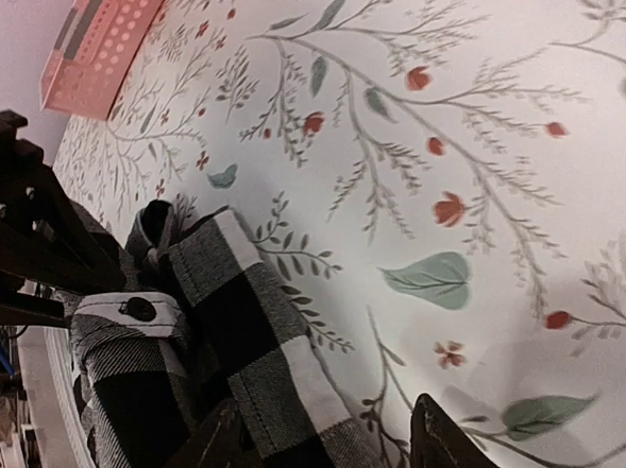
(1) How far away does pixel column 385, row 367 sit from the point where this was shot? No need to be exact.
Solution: I'd estimate 0.13 m.
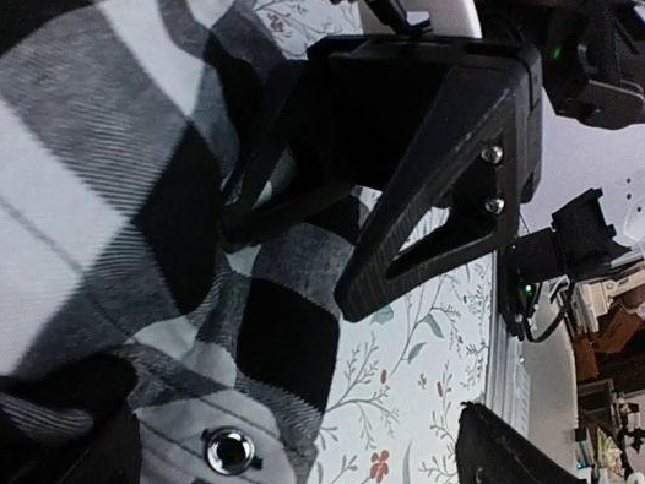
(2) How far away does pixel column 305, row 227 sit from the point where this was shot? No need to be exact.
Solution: I'd estimate 0.17 m.
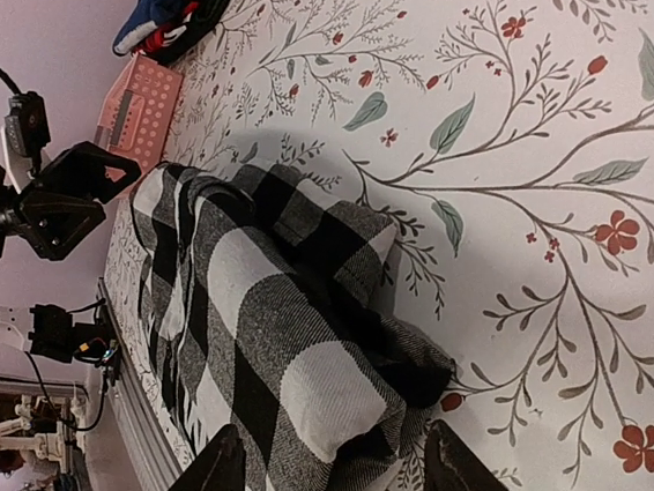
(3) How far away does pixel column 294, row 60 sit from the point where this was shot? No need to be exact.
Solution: I'd estimate 0.29 m.
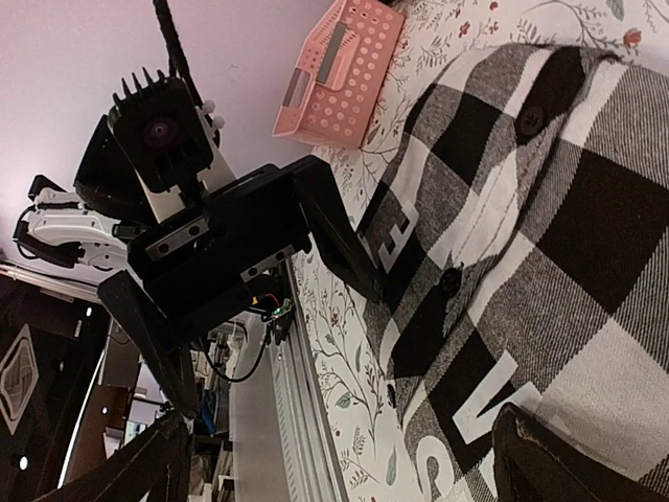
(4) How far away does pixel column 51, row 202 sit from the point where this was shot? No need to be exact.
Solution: I'd estimate 0.32 m.
